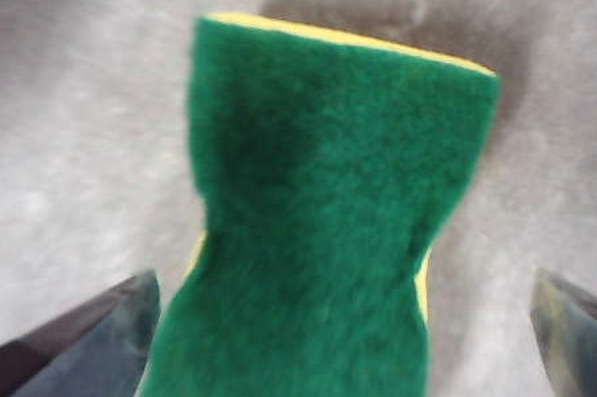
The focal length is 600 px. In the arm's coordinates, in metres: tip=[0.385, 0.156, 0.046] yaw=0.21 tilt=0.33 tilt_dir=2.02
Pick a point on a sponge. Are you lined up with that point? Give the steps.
Sponge: at (324, 253)
Going straight down, the gripper lands at: (345, 286)
Offset right in the image ~ -0.004 m
Offset up in the image ~ 0.008 m
Image right, in the arm's axes = (cos(yaw), sin(yaw)) = (cos(0.21), sin(0.21)) = (0.978, 0.208)
Image up, in the arm's axes = (-sin(yaw), cos(yaw)) = (-0.208, 0.978)
Move = offset right * image right + offset up * image up = -0.004 * (0.978, 0.208) + 0.008 * (-0.208, 0.978) = (-0.006, 0.007) m
New position = tip + move = (0.385, 0.156) + (-0.006, 0.007) = (0.379, 0.163) m
Length of the move = sqrt((-0.006)**2 + 0.007**2) = 0.009 m
Lined up (within 0.02 m)? 0.009 < 0.02, so yes
